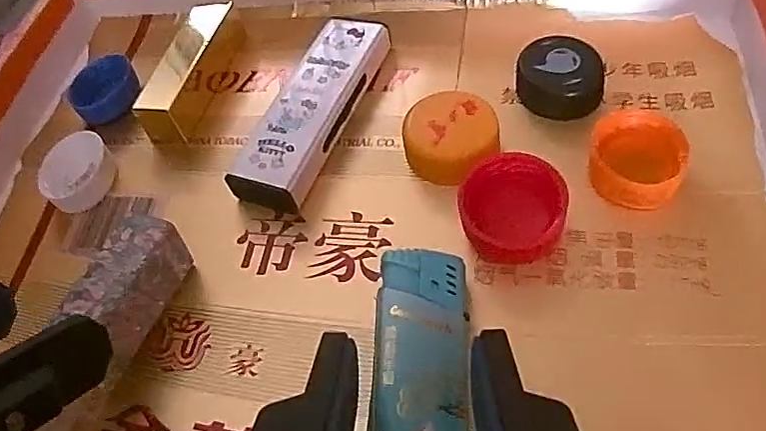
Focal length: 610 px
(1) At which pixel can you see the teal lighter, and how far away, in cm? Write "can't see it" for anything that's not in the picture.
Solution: (419, 419), 12.8 centimeters
